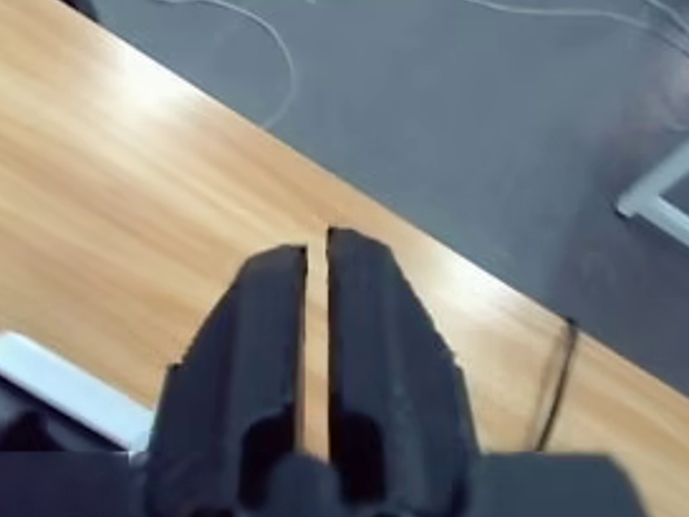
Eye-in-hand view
Work out how far the spot at 493,263 is from the spot at 357,109.
A) 1.0 ft
B) 1.5 ft
C) 2.3 ft
B
Camera-wise, the spot at 357,109 or the spot at 160,142, which is closer?
A) the spot at 160,142
B) the spot at 357,109
A
the depth at the spot at 637,182?
A) 1.4 ft
B) 6.4 ft
C) 3.0 ft
D) 13.7 ft
B
Is it the case that the spot at 500,92 is closer to the camera than the spot at 167,354?
A) No
B) Yes
A
Judging from the image, how far is the spot at 185,13 from the spot at 500,92?
A) 1.5 ft
B) 0.5 ft
C) 0.8 ft
D) 2.6 ft
D
